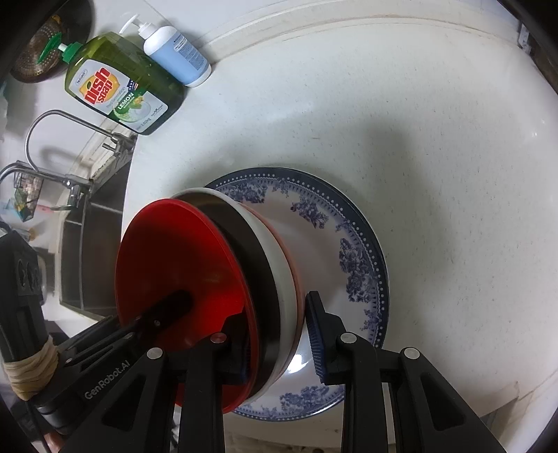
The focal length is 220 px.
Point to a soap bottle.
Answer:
(122,91)

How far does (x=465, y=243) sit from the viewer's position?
4.90 inches

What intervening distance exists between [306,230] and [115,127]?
53.1 centimetres

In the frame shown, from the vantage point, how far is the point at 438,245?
134 mm

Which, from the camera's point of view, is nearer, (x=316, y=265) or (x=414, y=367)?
(x=414, y=367)

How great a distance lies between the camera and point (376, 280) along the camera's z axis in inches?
4.99

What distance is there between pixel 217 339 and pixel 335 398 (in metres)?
0.111

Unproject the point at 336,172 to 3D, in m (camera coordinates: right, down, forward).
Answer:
(0.046, -0.057, 0.172)

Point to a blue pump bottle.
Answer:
(178, 56)

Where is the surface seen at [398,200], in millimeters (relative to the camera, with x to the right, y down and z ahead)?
(92, -31, 150)

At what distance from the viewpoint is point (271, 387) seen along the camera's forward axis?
0.475ft

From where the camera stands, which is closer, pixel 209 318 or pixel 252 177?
pixel 209 318

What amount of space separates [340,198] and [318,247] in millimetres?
38

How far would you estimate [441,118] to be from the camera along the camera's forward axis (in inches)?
5.51

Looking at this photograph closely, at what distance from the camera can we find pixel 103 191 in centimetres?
42.1

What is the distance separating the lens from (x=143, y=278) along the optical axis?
133 millimetres

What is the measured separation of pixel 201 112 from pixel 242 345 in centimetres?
30.1

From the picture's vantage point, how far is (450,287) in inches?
4.93
